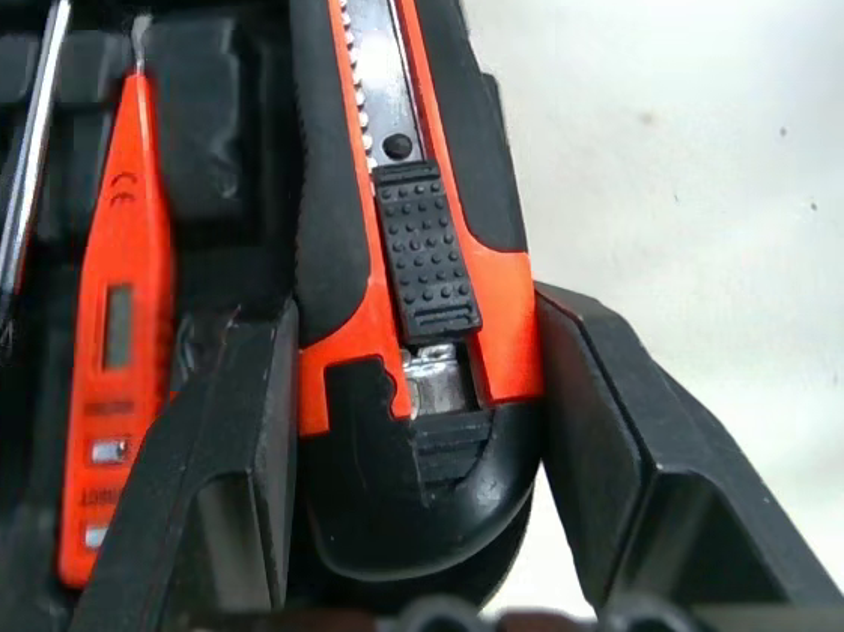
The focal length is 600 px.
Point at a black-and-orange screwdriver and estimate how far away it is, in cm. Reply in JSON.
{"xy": [124, 330], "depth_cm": 10.0}
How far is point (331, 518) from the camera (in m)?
0.081
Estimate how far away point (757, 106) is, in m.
0.133
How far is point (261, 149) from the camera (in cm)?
11.5
